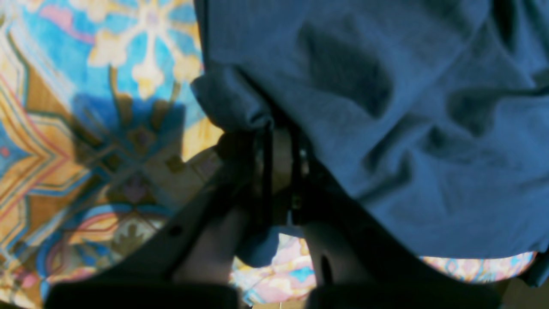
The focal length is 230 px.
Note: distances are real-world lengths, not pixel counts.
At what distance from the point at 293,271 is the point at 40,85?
158 millimetres

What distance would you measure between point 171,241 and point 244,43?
83mm

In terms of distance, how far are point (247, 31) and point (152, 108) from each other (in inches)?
2.15

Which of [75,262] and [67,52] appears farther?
[75,262]

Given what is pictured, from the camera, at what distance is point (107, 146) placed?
0.343 feet

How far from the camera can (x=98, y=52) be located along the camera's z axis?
0.095 metres

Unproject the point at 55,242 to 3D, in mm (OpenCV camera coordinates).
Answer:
(-105, 40, 108)

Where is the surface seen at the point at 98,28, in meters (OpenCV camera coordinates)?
(-0.073, -0.052, 0.093)

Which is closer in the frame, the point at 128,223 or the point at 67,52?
the point at 67,52

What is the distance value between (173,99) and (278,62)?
0.168 feet

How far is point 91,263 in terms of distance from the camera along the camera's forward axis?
0.115m

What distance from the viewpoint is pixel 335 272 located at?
73 millimetres

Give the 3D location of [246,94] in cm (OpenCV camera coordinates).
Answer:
(-1.4, -2.7, 10.0)

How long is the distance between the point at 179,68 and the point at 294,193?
7.5 cm

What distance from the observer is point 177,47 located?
0.102 m

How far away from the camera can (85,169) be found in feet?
0.343

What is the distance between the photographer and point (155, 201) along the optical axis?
0.117m

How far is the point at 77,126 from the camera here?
9.9 cm

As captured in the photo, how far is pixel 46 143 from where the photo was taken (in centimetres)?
9.8

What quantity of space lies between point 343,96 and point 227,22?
0.210ft
